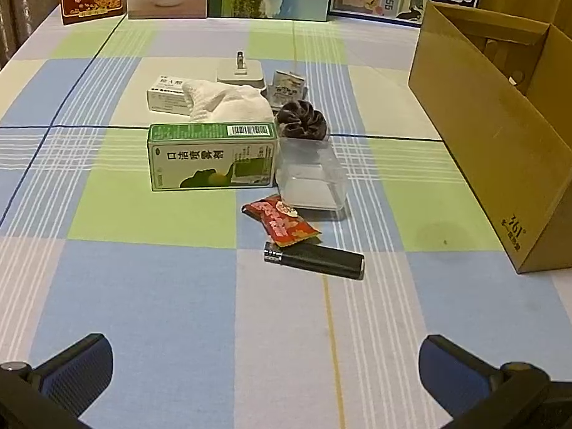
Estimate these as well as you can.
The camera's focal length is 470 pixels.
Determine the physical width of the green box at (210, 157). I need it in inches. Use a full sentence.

The width across the green box at (210, 157) works out to 2.4 in.

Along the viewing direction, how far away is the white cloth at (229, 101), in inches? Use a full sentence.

The distance from the camera to the white cloth at (229, 101) is 17.8 in.

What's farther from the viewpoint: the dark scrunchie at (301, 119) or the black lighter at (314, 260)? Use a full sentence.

In terms of distance to the camera, between the dark scrunchie at (301, 119) and the black lighter at (314, 260) the larger belongs to the dark scrunchie.

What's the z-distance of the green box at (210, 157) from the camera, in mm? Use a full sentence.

Measured from the camera, the green box at (210, 157) is 409 mm away.

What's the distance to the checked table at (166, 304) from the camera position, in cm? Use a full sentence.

Seen from the camera, the checked table at (166, 304) lies at a depth of 34.0 cm.

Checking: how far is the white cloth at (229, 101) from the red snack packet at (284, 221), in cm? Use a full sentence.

Taking depth into account, the white cloth at (229, 101) and the red snack packet at (284, 221) are 14.4 cm apart.

